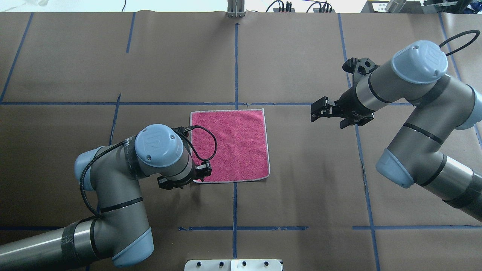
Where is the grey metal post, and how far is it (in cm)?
(236, 8), 99.2 cm
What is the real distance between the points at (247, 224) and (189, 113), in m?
0.400
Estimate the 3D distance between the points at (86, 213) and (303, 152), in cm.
67.1
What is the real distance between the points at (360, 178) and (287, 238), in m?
0.295
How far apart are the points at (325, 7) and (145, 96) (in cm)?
82.9
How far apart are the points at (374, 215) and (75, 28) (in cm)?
122.6
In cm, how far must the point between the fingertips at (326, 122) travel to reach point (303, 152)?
14.4
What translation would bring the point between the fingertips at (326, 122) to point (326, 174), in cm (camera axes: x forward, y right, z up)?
8.1, 2.6, -15.7
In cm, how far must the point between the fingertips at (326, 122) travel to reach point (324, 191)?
21.6
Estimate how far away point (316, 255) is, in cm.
73.3
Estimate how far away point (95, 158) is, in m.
0.459
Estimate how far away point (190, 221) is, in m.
0.762
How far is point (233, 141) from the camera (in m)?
0.847
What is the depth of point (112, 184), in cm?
47.1
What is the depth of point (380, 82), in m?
0.501
